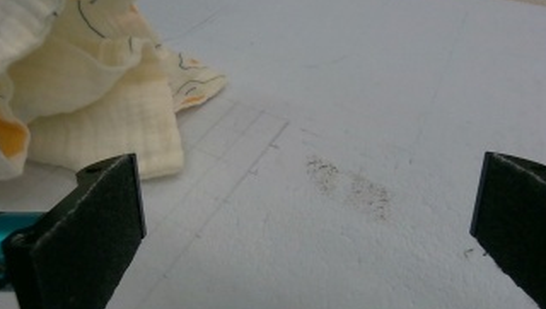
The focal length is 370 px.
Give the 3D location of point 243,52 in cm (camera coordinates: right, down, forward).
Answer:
(-2.4, -8.2, 29.5)

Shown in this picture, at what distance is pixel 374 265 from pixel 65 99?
175 mm

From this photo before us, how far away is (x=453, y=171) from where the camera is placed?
0.673 ft

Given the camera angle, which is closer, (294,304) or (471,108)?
(294,304)

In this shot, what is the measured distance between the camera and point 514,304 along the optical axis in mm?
154

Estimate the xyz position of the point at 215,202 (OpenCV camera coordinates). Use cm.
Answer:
(-3.0, 2.5, 19.2)

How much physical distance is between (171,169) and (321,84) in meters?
0.122

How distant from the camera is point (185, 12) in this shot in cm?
34.6

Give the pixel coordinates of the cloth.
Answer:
[34, 60]

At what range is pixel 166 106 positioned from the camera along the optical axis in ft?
0.731

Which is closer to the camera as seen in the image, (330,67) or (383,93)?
(383,93)

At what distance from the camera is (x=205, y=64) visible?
0.283 metres

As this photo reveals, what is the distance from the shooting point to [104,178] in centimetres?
7.7

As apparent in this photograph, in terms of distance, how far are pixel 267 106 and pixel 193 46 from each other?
3.96 inches

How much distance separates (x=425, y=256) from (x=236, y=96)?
0.504 ft

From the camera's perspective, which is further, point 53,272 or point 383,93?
point 383,93

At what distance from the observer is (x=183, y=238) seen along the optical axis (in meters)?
0.177

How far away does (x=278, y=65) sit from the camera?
0.280 m
